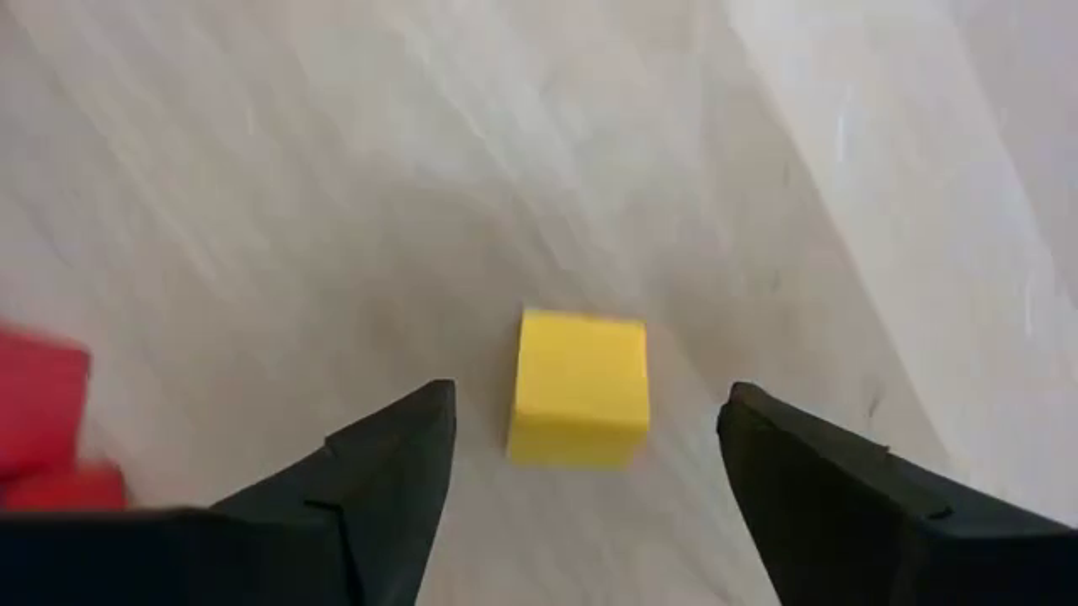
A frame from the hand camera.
- the yellow block physical width: 3.1cm.
- distance from camera to the yellow block: 12.5cm.
